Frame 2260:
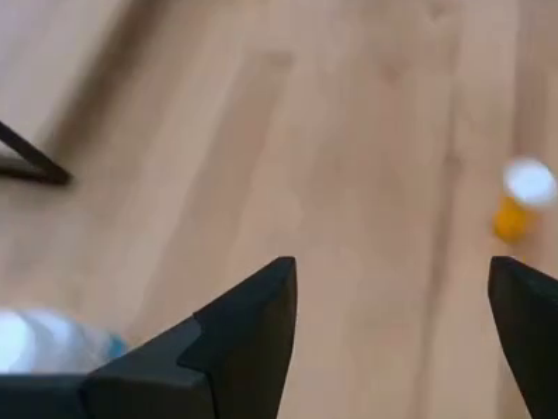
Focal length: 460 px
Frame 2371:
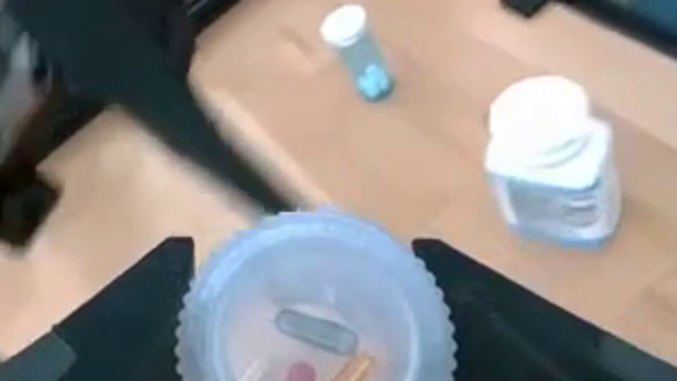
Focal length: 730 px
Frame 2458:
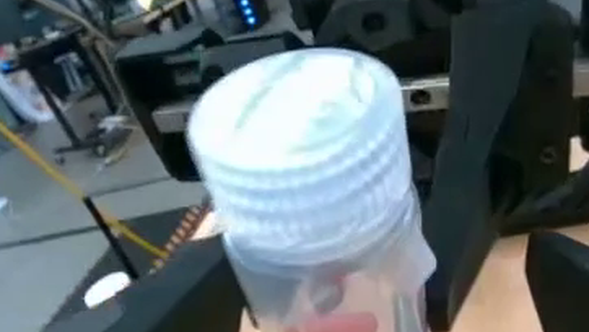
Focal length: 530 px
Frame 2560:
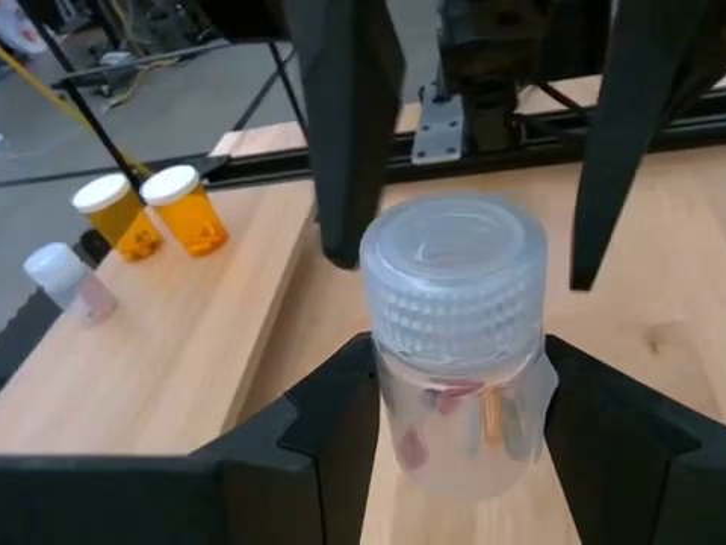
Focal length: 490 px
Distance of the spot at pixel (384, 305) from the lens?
The spot at pixel (384, 305) sits about 7.6 cm away.
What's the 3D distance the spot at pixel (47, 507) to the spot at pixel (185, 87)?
That's roughly 407.7 cm.
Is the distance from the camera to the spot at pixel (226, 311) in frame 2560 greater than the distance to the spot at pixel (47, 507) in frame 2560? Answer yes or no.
Yes
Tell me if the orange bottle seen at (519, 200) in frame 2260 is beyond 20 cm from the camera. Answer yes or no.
Yes
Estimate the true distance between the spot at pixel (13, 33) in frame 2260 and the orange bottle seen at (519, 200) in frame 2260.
Straight line: 41.8 cm.
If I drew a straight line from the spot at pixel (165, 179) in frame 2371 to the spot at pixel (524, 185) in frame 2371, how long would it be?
roughly 25.8 cm
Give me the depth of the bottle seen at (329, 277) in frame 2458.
7.7 cm, roughly.
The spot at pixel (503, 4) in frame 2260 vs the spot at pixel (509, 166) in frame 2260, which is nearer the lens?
The spot at pixel (509, 166) in frame 2260 is nearer.
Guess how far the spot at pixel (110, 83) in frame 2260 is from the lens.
Looks like 42.7 cm.
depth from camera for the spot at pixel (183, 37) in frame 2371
Its depth is about 18.4 cm.
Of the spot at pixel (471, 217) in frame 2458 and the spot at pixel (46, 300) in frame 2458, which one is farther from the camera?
It would be the spot at pixel (46, 300) in frame 2458.
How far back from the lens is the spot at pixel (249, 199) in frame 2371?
It's roughly 13.0 cm from the lens.
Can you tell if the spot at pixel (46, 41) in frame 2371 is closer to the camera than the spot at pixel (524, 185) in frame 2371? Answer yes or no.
Yes
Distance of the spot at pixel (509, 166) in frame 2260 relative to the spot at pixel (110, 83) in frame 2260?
It's about 34.5 cm.
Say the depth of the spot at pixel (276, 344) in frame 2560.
Looks like 39.9 cm.
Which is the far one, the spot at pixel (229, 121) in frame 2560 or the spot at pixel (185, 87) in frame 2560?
The spot at pixel (185, 87) in frame 2560, I'd say.
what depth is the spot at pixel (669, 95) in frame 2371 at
Its depth is about 40.2 cm.
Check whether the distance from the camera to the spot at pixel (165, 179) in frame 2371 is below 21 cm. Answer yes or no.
No
